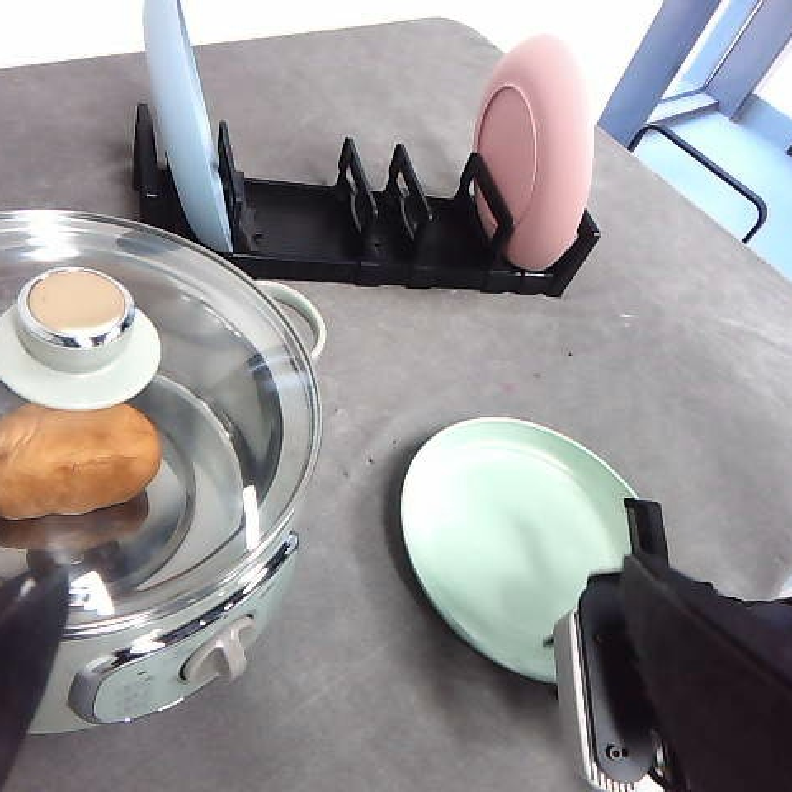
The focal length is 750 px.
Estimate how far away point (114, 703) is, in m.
0.33
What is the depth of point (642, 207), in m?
0.92
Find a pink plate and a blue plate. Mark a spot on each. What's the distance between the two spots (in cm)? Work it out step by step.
Pink plate: pixel (537, 149), depth ≈ 61.6 cm
Blue plate: pixel (182, 116), depth ≈ 50.3 cm
Gap across the image ≈ 26.5 cm
Depth gap = 61.6 - 50.3 = 11.3 cm
Total distance = √(gap across the image² + depth gap²) = √(26.5² + 11.3²) = 28.8 cm
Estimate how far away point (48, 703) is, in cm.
9.9
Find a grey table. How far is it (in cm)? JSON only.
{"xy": [731, 330], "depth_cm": 80.2}
